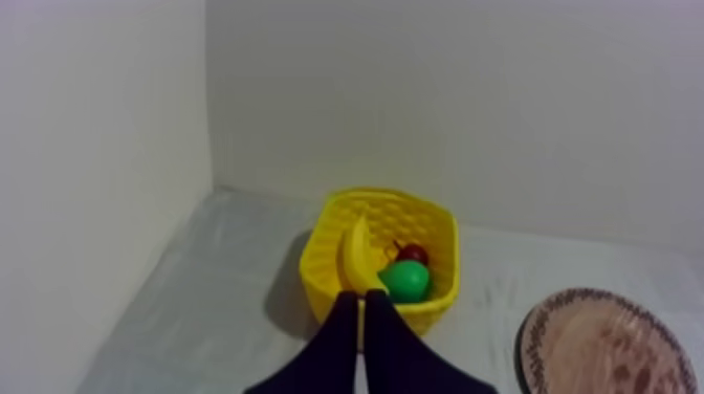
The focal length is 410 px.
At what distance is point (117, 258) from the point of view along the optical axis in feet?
1.587

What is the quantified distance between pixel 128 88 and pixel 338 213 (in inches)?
13.76

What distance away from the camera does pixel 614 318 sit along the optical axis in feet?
1.772

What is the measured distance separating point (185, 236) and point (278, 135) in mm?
246

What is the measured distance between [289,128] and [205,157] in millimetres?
178

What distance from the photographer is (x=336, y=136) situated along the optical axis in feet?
2.340

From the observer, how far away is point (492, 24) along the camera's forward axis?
1.878 feet

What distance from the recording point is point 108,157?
1.445 ft

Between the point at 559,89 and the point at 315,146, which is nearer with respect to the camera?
the point at 559,89

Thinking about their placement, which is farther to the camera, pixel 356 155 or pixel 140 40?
pixel 356 155

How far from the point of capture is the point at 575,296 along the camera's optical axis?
58.1 centimetres

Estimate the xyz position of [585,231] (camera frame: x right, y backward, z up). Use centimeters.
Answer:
(47.5, -72.5, -6.2)

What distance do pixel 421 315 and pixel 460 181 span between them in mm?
342

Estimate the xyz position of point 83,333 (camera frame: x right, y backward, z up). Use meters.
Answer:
(-0.336, -0.405, -0.167)

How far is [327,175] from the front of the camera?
0.755 m

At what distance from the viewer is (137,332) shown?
1.560ft

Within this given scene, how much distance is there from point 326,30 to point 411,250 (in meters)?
0.377

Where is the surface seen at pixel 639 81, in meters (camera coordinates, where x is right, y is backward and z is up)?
(0.513, -0.563, 0.213)

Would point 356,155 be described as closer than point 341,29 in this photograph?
No

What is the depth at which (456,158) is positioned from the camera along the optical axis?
70.0 centimetres

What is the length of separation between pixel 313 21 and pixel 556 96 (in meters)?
0.428
